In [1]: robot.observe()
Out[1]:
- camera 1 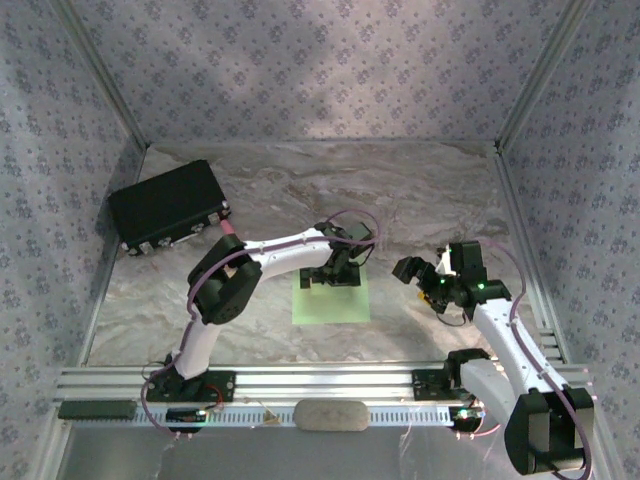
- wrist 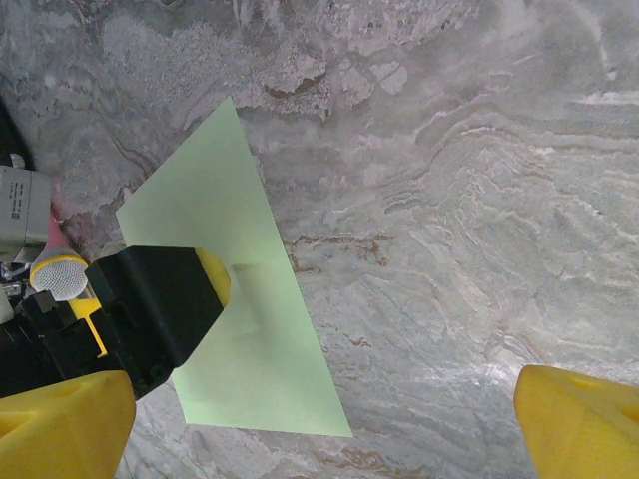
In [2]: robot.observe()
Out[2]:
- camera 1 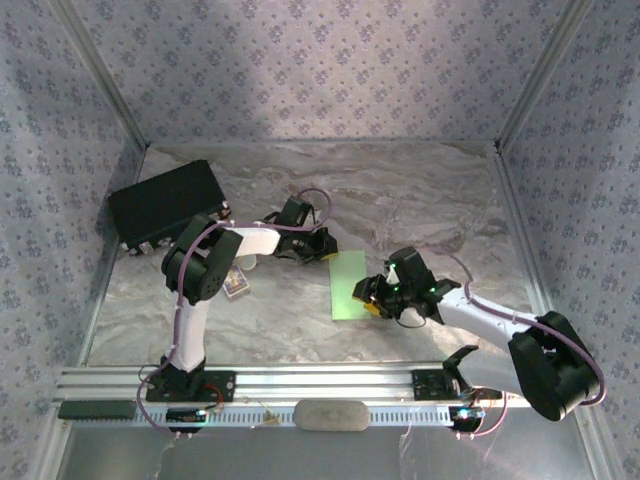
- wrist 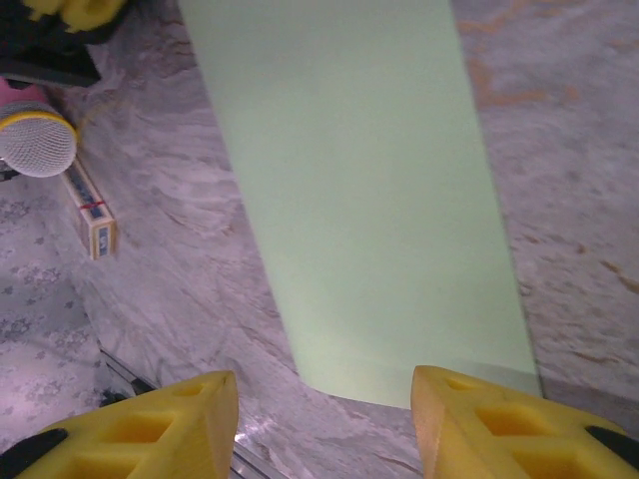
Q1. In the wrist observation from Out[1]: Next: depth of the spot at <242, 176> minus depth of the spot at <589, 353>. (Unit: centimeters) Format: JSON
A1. {"result_cm": 9.6}

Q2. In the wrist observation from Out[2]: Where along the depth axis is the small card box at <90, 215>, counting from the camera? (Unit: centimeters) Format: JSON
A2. {"result_cm": 30.8}

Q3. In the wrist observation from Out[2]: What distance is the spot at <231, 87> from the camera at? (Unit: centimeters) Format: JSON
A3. {"result_cm": 14.3}

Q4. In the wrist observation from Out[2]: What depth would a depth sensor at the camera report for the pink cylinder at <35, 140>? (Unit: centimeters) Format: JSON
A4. {"result_cm": 27.4}

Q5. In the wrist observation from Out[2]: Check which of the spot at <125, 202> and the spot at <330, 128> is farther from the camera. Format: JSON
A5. {"result": "spot at <125, 202>"}

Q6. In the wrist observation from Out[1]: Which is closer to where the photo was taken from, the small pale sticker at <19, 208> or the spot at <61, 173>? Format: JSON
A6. {"result": "small pale sticker at <19, 208>"}

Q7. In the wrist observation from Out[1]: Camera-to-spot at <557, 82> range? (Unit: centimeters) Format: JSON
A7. {"result_cm": 11.6}

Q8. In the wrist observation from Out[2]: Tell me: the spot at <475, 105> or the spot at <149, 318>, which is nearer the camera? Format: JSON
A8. {"result": "spot at <475, 105>"}

